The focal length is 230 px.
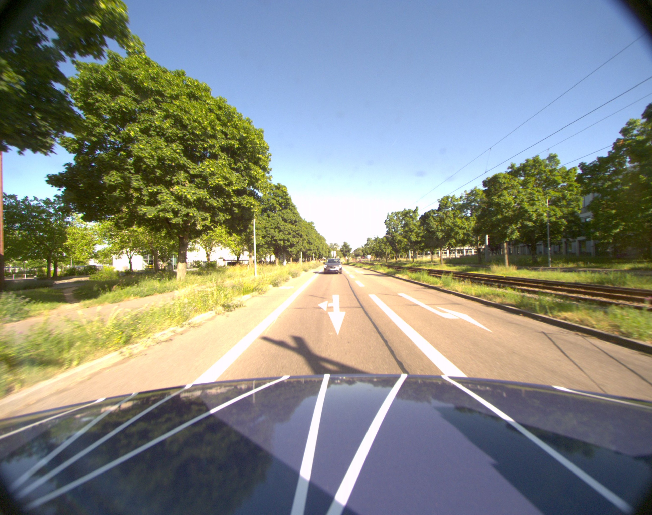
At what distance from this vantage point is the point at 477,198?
40.8m

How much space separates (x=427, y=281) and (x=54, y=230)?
4305cm

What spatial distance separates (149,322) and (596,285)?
59.9 ft

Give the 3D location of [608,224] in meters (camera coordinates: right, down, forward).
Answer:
(26.41, -3.36, 21.47)

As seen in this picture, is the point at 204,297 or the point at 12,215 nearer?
the point at 204,297

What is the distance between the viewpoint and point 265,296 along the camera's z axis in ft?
33.2

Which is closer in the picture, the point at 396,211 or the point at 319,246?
the point at 396,211

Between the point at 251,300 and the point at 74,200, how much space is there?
10030 millimetres

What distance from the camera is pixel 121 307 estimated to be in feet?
25.1

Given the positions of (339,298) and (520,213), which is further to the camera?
(520,213)

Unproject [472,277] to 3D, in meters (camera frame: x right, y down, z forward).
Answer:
(11.93, 1.42, 18.87)

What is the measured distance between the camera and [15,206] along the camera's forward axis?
86.3 feet

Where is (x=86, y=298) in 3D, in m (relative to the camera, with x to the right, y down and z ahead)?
(-13.16, 2.10, 12.53)

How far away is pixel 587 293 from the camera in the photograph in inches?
395

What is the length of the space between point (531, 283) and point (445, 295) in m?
8.25

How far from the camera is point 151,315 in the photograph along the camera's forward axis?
18.2 feet

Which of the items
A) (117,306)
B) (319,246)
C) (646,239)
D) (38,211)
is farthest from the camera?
(319,246)

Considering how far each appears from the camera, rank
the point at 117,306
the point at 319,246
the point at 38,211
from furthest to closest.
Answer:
the point at 319,246
the point at 38,211
the point at 117,306

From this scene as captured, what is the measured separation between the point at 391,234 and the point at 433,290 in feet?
157

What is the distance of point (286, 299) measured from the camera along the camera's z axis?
9.51m

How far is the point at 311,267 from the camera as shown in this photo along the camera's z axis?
97.0 feet

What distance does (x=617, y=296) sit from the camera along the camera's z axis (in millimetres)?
9264

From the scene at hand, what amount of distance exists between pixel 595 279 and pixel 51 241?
52.5 meters
